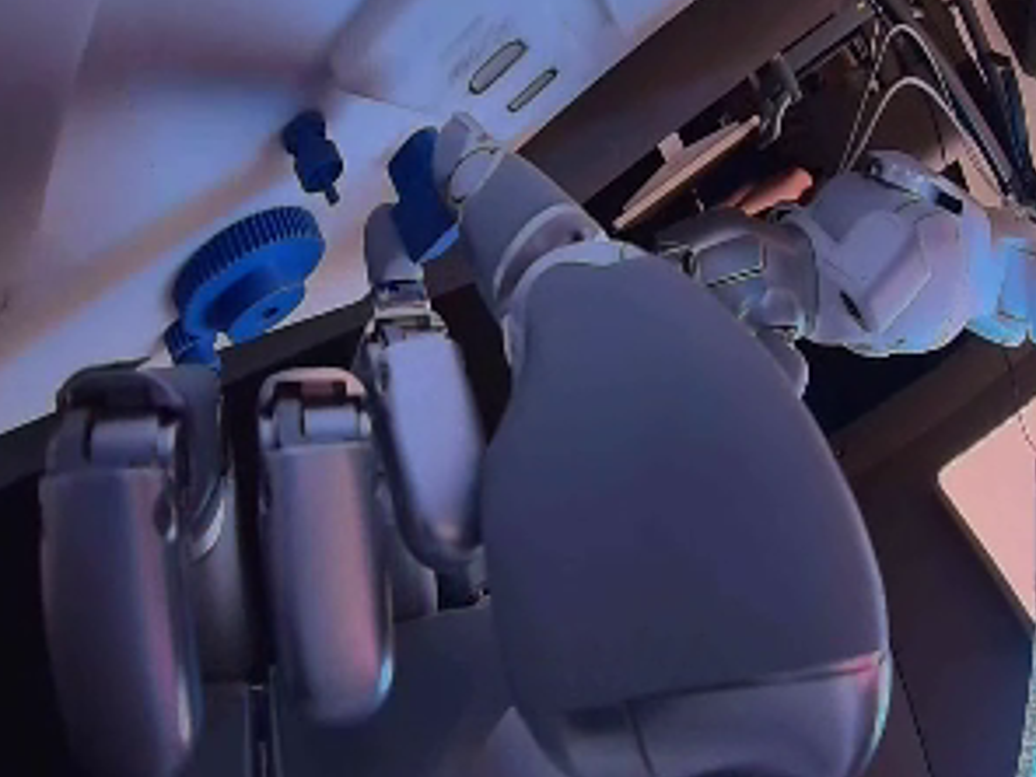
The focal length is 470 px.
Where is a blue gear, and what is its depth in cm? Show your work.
Position in the image: (239, 285)
Endpoints: (186, 330), (315, 222)
Apparent span = √((315 − 186)² + (330 − 222)²) = 168 px
True span ≈ 5.9 cm
Distance from the camera = focal length × true span ÷ apparent span = 470 × 5.9 ÷ 168 = 16.5 cm
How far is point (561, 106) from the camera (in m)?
0.250
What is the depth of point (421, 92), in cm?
13.8
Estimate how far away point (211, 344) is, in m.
0.175
